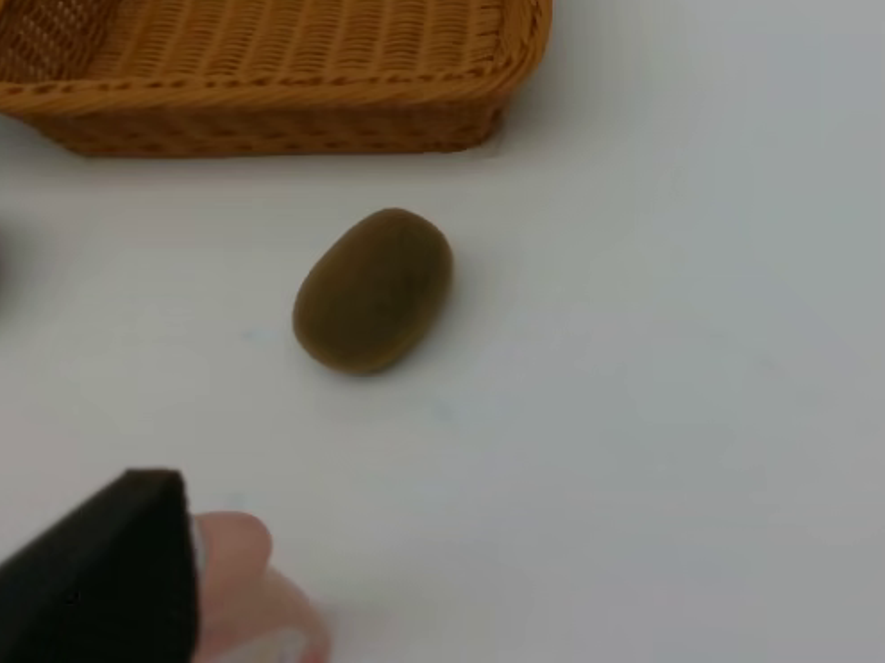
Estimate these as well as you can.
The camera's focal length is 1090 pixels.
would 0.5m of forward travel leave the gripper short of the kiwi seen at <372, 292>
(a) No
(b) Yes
(a) No
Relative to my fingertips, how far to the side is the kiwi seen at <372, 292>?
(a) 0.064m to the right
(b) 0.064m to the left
(b) 0.064m to the left
